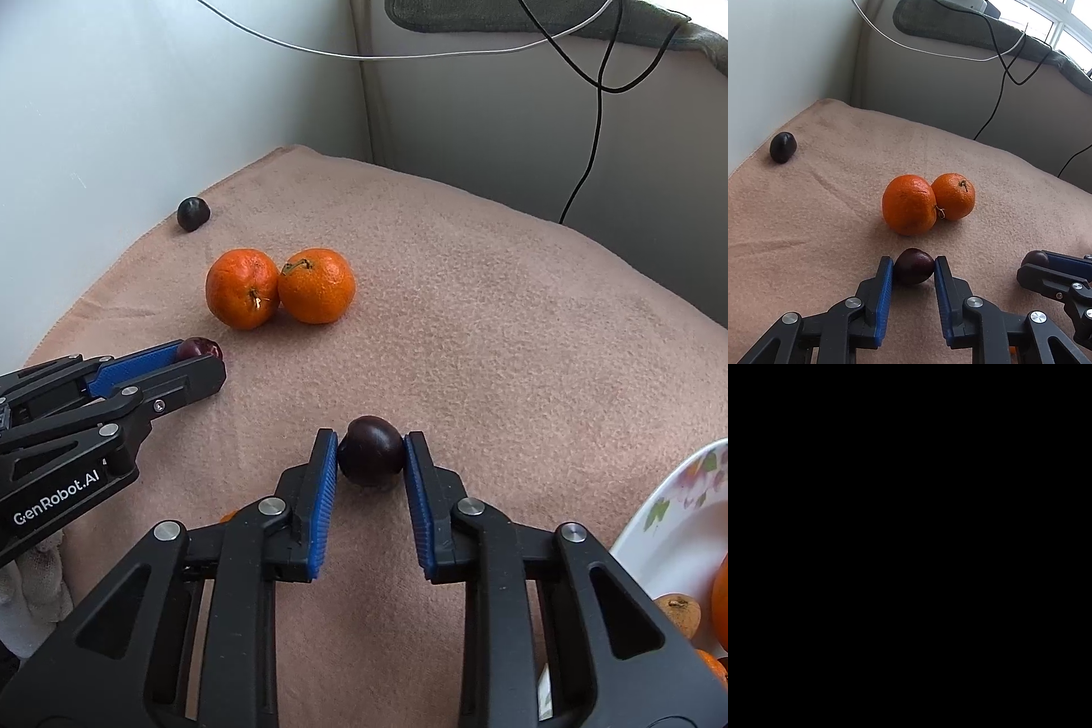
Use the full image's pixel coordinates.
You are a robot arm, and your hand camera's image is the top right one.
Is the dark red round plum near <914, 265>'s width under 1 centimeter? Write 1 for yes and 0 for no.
0
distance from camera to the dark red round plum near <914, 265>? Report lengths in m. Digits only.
0.113
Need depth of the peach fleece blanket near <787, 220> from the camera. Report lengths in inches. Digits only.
5.0
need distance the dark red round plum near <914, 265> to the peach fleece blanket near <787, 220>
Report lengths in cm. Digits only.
9.1
